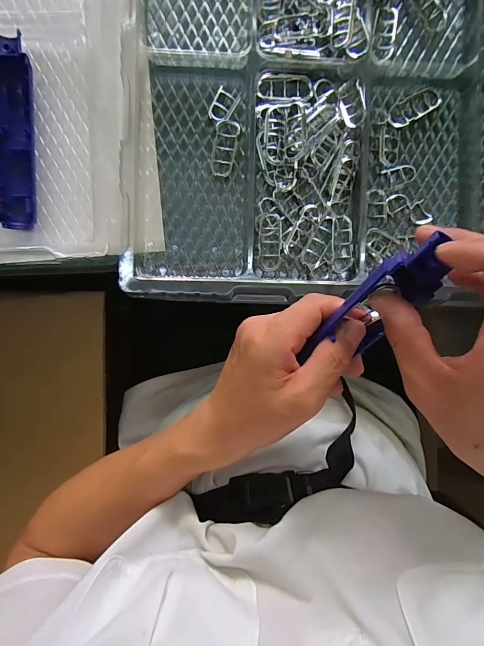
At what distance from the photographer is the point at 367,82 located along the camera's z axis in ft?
1.142

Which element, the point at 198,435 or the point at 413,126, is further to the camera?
the point at 413,126

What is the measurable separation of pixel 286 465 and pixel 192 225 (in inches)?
9.48

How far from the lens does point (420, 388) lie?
21.0 centimetres

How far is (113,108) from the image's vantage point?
33.9 cm

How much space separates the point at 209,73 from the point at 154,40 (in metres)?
0.059

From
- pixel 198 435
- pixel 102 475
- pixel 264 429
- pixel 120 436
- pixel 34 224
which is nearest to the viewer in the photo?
pixel 264 429

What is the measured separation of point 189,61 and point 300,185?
0.156 metres

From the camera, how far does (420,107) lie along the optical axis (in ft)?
1.134

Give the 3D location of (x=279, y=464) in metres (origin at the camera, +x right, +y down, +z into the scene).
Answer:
(0.034, 0.128, 0.324)

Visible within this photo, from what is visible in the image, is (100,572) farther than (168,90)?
No

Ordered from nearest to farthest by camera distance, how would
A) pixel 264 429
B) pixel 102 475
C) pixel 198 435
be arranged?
pixel 264 429 < pixel 198 435 < pixel 102 475

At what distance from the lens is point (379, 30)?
13.70 inches

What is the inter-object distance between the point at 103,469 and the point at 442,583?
10.43 inches

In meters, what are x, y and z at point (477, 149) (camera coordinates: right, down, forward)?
(0.233, -0.172, 0.354)

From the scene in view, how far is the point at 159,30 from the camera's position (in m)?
0.340

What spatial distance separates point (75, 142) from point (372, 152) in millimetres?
286

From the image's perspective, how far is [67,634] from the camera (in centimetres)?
21.2

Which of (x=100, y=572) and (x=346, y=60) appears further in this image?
(x=346, y=60)

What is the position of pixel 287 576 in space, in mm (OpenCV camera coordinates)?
(32, 179, 254)

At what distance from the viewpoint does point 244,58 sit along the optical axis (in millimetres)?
342

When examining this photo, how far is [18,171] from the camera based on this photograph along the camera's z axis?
1.098 feet

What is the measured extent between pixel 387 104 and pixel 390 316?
254 millimetres
